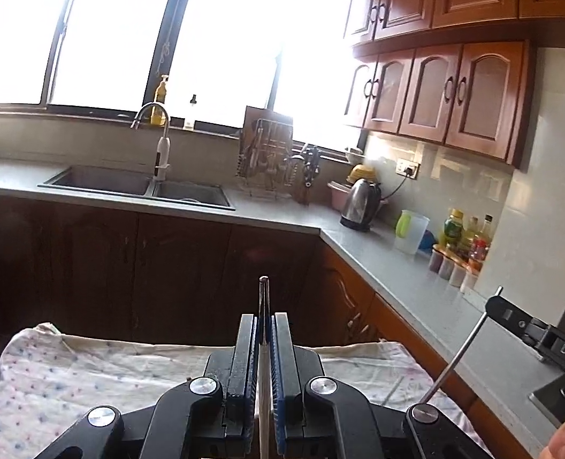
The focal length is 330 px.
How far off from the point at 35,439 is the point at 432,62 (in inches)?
62.94

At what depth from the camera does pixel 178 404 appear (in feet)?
0.219

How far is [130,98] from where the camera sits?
160.9cm

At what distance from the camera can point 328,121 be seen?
1.975m

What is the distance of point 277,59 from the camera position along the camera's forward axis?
69.36 inches

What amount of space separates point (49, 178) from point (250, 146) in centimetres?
92.6

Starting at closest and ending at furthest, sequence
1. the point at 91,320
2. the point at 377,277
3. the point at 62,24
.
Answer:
the point at 377,277, the point at 91,320, the point at 62,24

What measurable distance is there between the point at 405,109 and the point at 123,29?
60.87 inches

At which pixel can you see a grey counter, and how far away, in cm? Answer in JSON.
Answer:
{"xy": [383, 252], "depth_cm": 124.2}

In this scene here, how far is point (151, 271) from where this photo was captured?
1203mm

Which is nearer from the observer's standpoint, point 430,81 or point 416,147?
point 430,81

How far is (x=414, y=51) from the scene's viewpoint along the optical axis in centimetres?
122.9

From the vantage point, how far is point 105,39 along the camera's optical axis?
4.726 ft

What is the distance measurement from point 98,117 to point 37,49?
25.84 inches

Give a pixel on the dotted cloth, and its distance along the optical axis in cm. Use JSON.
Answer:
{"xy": [61, 396], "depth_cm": 35.2}

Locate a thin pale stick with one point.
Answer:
[264,428]

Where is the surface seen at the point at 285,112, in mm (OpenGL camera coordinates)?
(24, 699, -1885)

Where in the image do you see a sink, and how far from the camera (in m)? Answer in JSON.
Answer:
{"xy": [137, 183], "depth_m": 1.416}

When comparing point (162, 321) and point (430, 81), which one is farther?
point (162, 321)

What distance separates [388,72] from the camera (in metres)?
1.431

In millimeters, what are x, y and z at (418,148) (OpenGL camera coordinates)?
(720, 426, -1610)
